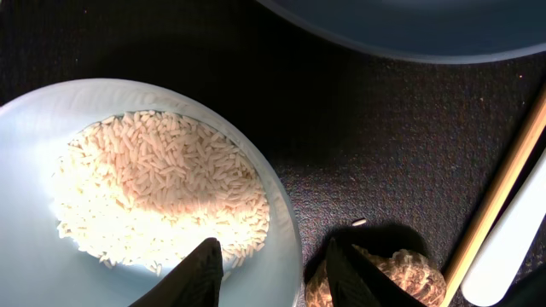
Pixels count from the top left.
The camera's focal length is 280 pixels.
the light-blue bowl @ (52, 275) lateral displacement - left 94 mm
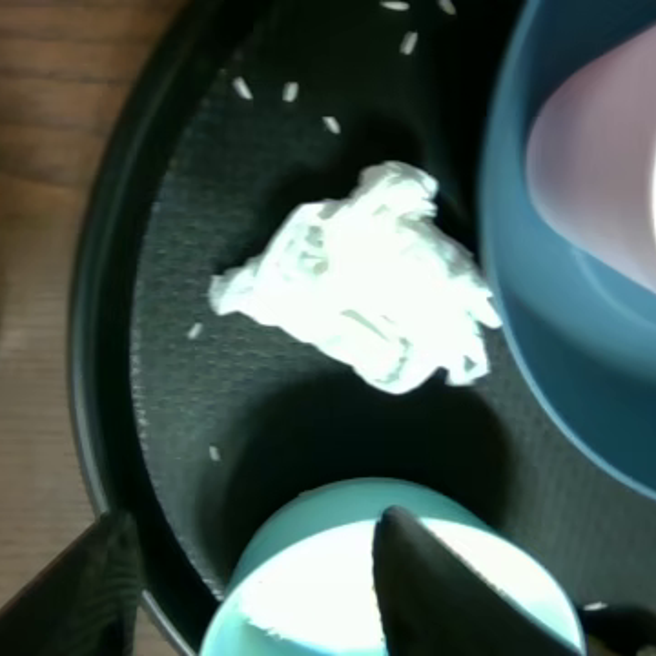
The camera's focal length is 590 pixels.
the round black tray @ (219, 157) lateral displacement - left 11 mm
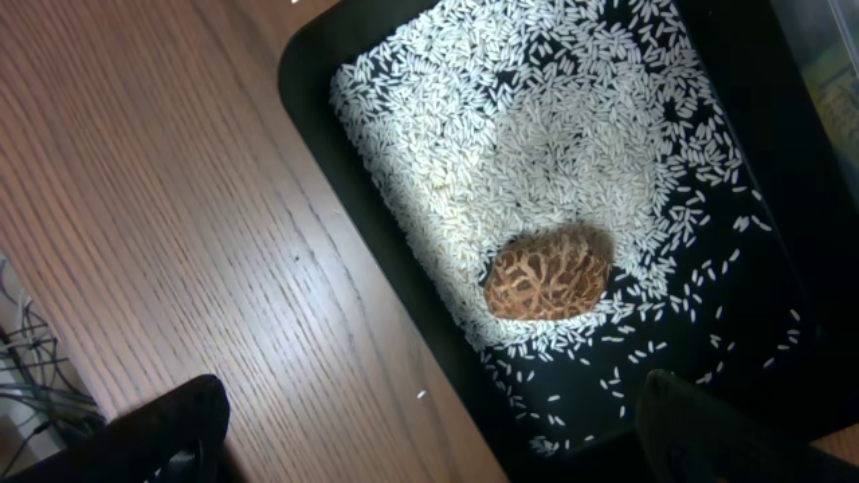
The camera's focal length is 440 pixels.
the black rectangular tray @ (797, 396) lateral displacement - right 191 mm
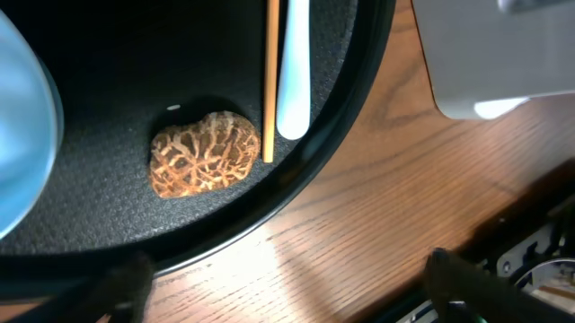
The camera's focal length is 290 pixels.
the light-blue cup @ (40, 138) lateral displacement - left 105 mm
